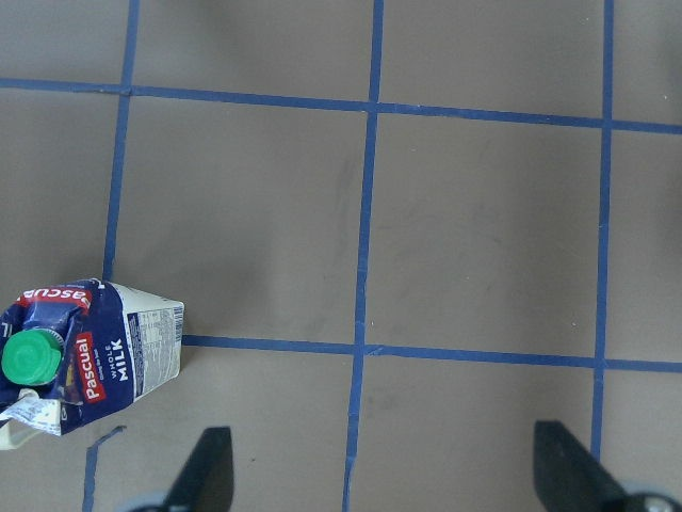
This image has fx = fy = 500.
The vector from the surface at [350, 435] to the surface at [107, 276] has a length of 27.6 cm.
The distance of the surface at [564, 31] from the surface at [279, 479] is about 51.8 cm.
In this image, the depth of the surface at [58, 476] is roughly 46.2 cm.
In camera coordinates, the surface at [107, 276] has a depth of 47.0 cm.
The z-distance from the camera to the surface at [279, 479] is 46.7 cm.
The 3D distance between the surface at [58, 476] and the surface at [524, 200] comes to 51.7 cm.
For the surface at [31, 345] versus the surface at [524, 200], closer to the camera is the surface at [31, 345].
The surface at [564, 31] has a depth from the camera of 49.4 cm.
